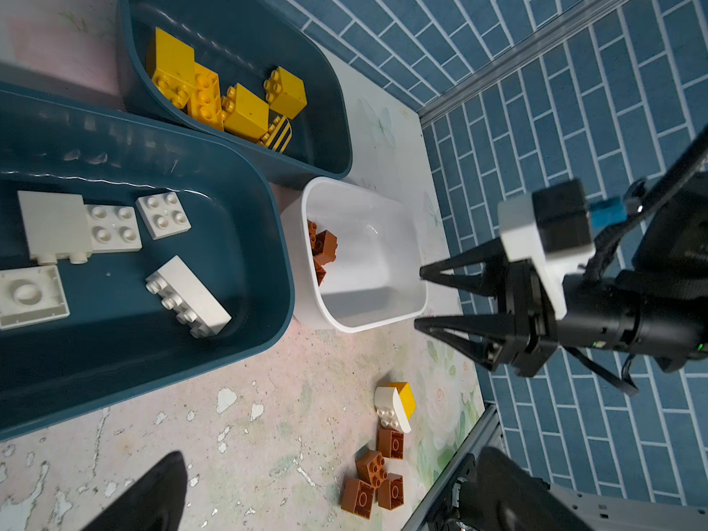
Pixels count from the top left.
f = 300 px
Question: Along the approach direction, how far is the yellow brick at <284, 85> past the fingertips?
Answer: 35.6 centimeters.

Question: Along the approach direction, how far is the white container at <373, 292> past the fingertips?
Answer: 35.2 centimeters.

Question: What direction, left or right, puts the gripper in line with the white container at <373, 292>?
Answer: Right.

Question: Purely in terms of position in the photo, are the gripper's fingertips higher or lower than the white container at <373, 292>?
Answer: Lower.

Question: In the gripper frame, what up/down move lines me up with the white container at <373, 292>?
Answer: Down 12.8 centimeters.

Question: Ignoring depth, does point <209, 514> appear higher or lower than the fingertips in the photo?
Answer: Lower.

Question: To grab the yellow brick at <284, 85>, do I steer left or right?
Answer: Left.

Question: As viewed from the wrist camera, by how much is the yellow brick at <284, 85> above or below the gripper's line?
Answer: Up 13.1 centimeters.

